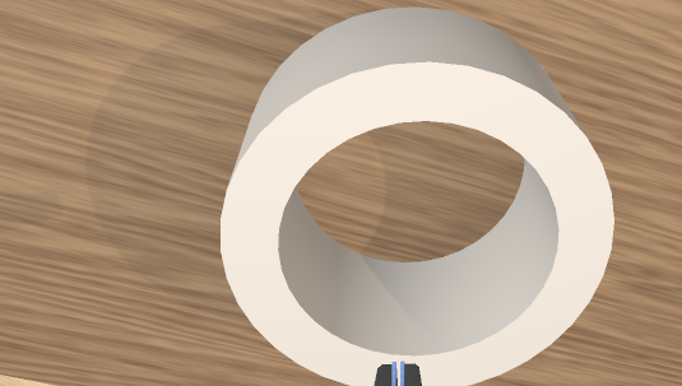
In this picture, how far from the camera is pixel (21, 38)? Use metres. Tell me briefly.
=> 0.220 m.
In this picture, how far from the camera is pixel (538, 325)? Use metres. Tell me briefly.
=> Close to 0.207 m.
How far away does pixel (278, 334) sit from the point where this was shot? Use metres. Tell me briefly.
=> 0.211 m.
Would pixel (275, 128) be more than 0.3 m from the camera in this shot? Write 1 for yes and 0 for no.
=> 0
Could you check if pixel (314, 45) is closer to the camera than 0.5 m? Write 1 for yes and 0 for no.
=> 1
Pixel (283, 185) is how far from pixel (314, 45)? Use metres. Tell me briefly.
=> Straight line: 0.046 m.
